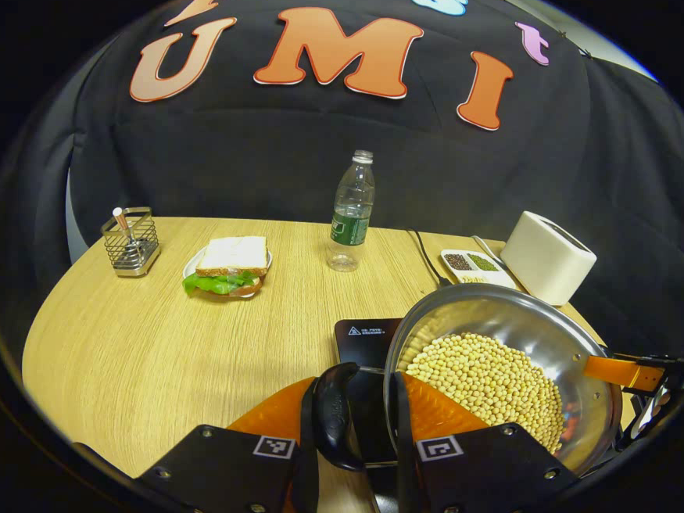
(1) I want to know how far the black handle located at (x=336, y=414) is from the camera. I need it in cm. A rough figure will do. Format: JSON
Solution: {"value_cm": 9}
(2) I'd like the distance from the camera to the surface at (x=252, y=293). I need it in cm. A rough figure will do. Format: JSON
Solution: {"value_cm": 34}
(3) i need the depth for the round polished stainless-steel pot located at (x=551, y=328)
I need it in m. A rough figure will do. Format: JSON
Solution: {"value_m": 0.21}
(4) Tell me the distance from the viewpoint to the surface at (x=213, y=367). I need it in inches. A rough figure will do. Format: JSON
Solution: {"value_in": 9}
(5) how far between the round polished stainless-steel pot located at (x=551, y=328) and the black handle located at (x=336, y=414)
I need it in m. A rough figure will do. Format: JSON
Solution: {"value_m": 0.28}
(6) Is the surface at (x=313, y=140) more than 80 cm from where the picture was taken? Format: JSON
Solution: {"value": false}
